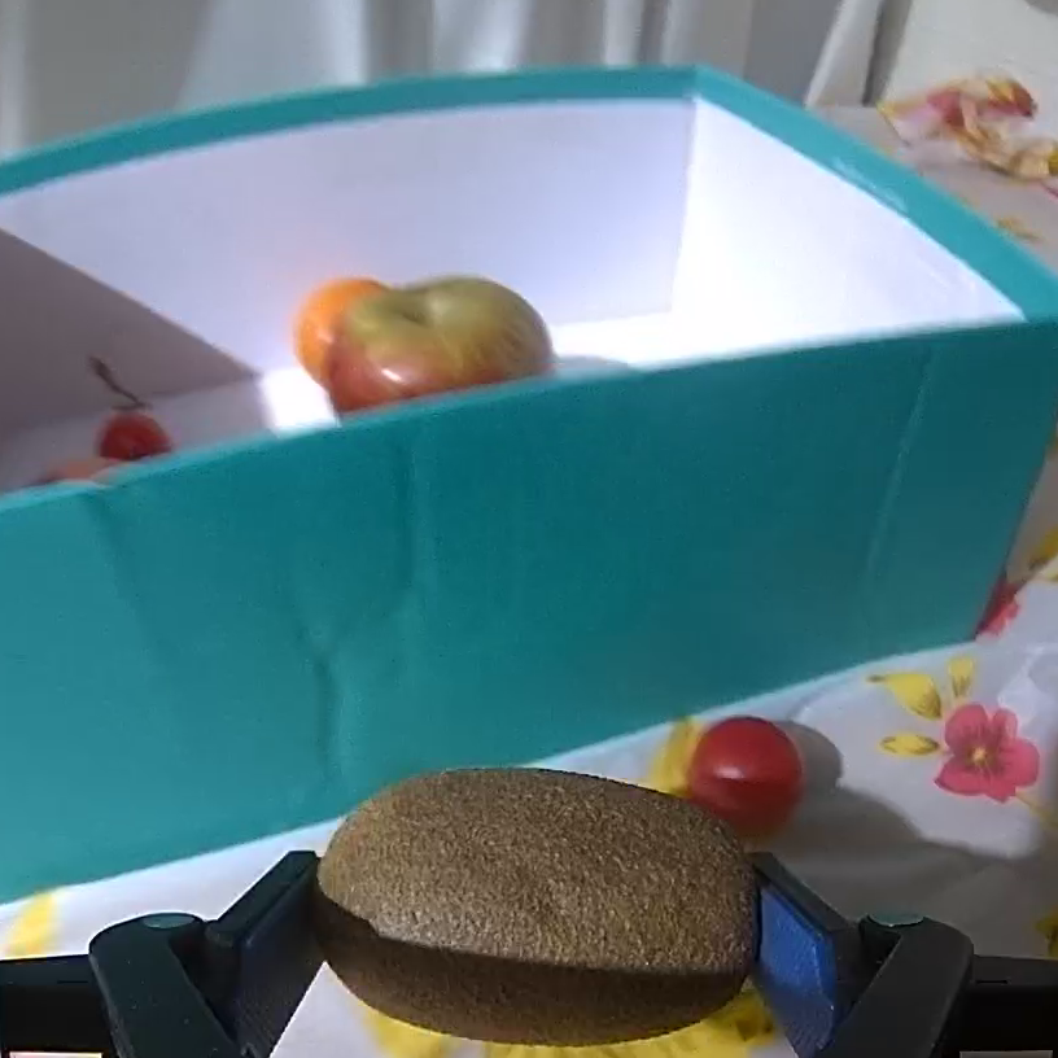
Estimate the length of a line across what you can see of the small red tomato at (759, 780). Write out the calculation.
Physical span ≈ 2.7 cm
Opposite edges: (699, 738), (795, 805)
Span in pixels = √((795 − 699)² + (805 − 738)²) = 117 px
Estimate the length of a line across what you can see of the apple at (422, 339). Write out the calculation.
Physical span ≈ 6.4 cm
Opposite edges: (327, 358), (538, 316)
Span in pixels = √((538 − 327)² + (358 − 316)²) = 215 px
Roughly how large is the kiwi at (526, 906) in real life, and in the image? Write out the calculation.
Physical span ≈ 5.7 cm
Opposite edges: (317, 906), (755, 906)
Span in pixels = 755 − 317 = 438 px
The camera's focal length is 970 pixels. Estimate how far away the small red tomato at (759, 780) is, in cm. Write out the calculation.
Distance = focal length × physical span / span in pixels = 970 × 2.7 / 117 = 22.4 cm
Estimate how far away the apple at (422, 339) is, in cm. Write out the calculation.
Distance = focal length × physical span / span in pixels = 970 × 6.4 / 215 = 28.9 cm
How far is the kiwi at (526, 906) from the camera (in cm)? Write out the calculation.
Distance = focal length × physical span / span in pixels = 970 × 5.7 / 438 = 12.6 cm
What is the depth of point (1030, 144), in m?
0.542
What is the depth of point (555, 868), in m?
0.119
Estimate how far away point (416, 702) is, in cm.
19.5
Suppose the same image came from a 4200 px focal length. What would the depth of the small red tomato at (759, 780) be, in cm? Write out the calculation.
Distance = focal length × physical span / span in pixels = 4200 × 2.7 / 117 = 96.9 cm
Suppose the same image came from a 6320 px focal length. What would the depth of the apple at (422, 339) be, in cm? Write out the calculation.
Distance = focal length × physical span / span in pixels = 6320 × 6.4 / 215 = 188.1 cm
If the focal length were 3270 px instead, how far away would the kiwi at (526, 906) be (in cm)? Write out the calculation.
Distance = focal length × physical span / span in pixels = 3270 × 5.7 / 438 = 42.6 cm
